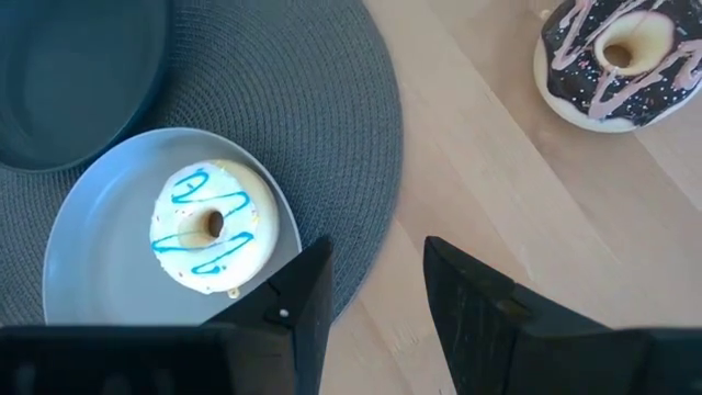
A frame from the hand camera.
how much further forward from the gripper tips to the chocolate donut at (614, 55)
12.3 centimetres more.

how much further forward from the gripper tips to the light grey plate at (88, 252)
14.2 centimetres more.

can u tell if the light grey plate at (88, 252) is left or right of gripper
That's left.

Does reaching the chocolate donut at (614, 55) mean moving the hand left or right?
My answer: right.

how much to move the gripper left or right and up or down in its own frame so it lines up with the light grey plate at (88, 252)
Go 21.2 centimetres to the left and 7.9 centimetres down.

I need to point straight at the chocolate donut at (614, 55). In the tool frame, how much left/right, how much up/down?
To center the chocolate donut at (614, 55) on the tool axis, the gripper moves 14.1 centimetres to the right and 6.1 centimetres up.

